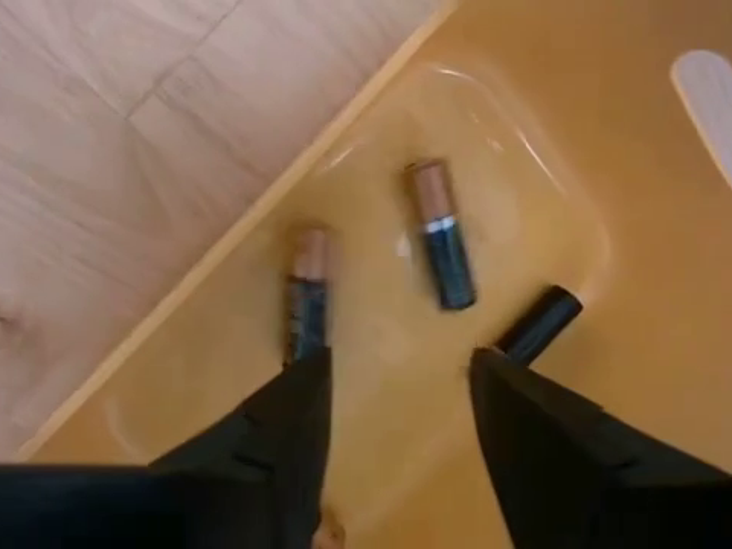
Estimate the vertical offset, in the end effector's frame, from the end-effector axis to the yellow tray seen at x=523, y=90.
You'd move 5.6 cm up.
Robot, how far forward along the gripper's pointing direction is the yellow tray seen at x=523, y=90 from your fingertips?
The yellow tray seen at x=523, y=90: 7.3 cm.
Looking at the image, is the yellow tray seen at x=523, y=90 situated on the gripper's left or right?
From what I can see, right.
